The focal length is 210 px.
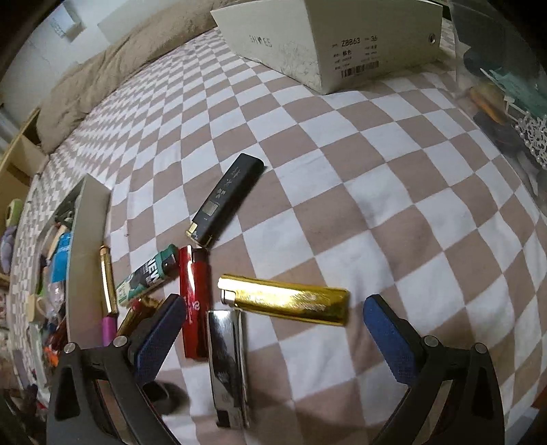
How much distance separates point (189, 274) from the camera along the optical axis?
136 millimetres

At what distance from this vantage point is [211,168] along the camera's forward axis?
0.579ft

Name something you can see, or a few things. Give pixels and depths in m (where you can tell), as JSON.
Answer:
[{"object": "black lighter", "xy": [226, 200], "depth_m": 0.149}, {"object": "red lighter", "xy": [194, 301], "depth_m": 0.128}, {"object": "gold lighter", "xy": [284, 303], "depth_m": 0.113}, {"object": "white shoe box", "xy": [328, 38]}, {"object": "chrome lighter", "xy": [227, 363], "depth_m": 0.106}]

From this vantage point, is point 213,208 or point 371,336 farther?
point 213,208

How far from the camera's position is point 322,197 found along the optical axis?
139 millimetres

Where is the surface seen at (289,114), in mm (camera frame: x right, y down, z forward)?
(13, -116, 179)

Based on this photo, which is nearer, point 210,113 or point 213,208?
point 213,208

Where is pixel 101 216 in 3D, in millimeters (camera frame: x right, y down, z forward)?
(-223, -25, 202)

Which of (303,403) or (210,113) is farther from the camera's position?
(210,113)

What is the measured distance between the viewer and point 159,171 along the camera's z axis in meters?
0.20

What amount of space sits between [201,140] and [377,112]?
17.9 cm

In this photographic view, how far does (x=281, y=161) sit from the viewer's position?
159mm

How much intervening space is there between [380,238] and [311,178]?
63 millimetres

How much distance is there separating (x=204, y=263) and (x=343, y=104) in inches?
7.35

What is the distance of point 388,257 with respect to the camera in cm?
11.2

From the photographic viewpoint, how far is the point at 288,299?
114mm

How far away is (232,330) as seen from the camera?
0.11 metres

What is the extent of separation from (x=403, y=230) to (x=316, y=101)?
149mm
